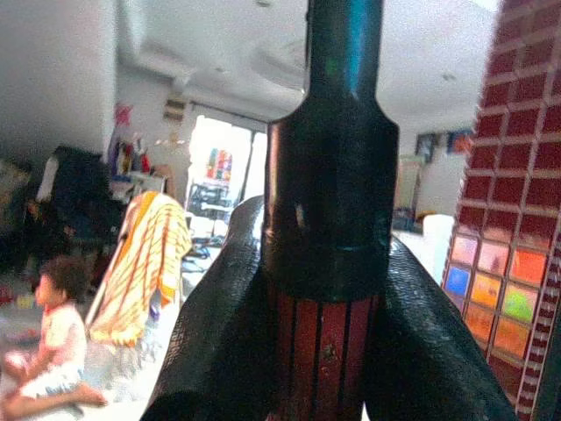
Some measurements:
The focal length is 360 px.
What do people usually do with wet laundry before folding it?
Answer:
Dry it
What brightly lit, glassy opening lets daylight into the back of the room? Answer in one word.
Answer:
Window
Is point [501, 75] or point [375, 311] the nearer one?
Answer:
point [375, 311]
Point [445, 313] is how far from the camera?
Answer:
56 mm
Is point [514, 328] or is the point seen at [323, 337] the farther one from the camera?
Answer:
point [514, 328]
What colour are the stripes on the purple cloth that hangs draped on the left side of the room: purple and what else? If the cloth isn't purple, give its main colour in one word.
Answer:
Orange
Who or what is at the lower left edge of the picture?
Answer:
A child sitting down
